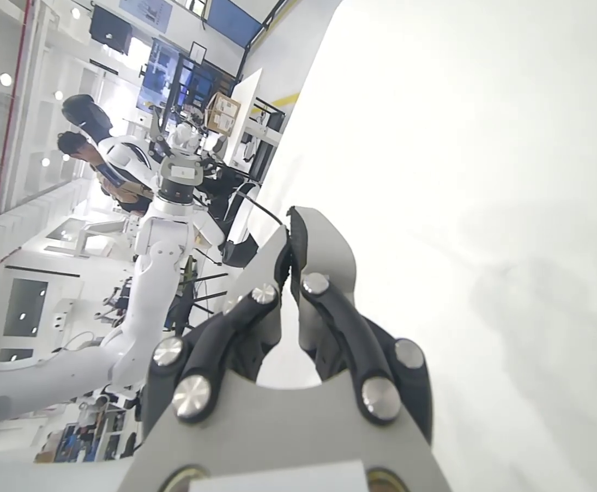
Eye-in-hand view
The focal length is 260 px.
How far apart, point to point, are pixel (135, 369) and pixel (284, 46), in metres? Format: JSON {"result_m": 3.276}
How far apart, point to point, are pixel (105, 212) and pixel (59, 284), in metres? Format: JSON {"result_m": 1.614}
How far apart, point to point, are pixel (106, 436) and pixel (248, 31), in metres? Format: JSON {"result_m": 6.084}
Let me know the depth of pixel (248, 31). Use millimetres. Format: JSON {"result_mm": 3694}
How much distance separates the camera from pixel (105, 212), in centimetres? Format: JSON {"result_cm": 514.0}
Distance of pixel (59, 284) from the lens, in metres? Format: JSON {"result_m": 4.440}
